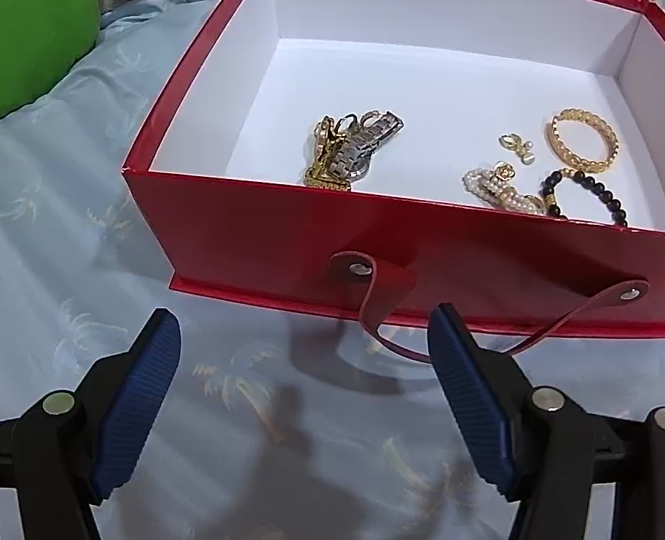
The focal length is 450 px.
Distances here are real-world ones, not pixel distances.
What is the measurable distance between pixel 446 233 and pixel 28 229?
0.843ft

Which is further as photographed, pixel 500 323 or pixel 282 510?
pixel 500 323

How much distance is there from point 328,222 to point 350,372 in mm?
82

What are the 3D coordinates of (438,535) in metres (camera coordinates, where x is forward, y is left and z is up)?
(0.165, -0.046, -0.116)

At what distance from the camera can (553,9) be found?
0.927 feet

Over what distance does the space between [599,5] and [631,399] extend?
29.2 cm

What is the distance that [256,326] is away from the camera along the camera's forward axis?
0.727ft

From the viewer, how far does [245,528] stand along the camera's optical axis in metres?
0.166

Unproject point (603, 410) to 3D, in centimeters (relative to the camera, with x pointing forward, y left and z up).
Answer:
(19.3, -13.9, -7.8)

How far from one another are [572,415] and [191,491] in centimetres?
16.0

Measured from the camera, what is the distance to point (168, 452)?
0.183m

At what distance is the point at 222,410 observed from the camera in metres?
0.196

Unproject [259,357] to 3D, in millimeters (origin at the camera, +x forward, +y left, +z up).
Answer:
(213, 34, -43)

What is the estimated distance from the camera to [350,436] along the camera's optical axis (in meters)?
0.192

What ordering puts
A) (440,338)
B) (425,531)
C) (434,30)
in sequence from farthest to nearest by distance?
(434,30) > (425,531) > (440,338)

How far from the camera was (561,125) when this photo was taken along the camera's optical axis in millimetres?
293

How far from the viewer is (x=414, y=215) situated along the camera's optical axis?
15.1 cm

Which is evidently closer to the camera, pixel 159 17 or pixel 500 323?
pixel 500 323

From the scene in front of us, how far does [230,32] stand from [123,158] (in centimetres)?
11.6

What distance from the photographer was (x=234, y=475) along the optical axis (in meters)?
0.179

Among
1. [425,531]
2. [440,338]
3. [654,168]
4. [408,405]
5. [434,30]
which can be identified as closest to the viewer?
[440,338]

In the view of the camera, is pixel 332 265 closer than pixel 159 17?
Yes

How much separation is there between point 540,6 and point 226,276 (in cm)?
30.9
